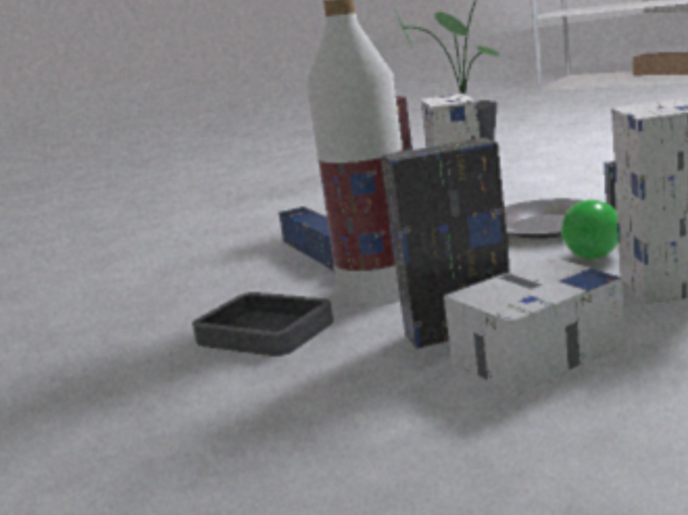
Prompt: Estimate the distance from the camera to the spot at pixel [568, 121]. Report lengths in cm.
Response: 172.4 centimetres

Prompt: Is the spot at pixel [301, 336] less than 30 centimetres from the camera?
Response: no

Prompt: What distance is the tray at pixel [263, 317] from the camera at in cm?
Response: 84.6 centimetres

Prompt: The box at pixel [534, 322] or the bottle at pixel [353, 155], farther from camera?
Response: the bottle

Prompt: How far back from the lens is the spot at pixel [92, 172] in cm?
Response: 194.1 centimetres

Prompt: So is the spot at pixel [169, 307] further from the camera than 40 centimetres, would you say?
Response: yes

